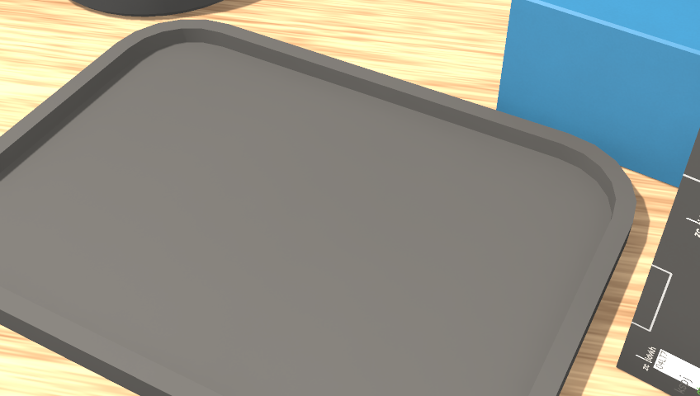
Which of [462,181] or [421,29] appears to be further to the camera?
[421,29]

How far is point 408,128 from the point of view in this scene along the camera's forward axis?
1.274 ft

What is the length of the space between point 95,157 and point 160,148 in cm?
2.7

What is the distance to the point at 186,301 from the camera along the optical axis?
12.67 inches

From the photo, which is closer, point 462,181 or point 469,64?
point 462,181

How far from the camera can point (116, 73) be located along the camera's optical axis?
1.365 ft

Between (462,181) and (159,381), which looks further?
(462,181)

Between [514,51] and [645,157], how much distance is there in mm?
68

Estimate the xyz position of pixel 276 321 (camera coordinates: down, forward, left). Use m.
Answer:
(0.043, 0.316, 0.025)

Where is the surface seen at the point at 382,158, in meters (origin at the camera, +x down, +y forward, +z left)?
(-0.016, 0.375, -0.013)

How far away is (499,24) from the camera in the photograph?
1.473ft

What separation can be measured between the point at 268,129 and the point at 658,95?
0.520 ft

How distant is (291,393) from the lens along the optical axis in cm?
29.5

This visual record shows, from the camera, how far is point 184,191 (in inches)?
14.23

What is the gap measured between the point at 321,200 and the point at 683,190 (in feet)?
0.499

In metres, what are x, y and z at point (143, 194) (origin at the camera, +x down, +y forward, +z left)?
(-0.001, 0.361, 0.082)

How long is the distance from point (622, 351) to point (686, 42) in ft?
0.379

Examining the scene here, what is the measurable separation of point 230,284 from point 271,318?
22 millimetres

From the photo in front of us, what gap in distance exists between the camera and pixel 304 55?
0.412 meters

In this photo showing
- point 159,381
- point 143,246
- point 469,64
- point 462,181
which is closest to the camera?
point 159,381

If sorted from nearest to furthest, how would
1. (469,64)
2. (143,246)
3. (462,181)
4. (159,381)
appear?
(159,381), (143,246), (462,181), (469,64)

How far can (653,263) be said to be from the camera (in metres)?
0.267

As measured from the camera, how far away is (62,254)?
1.109 feet
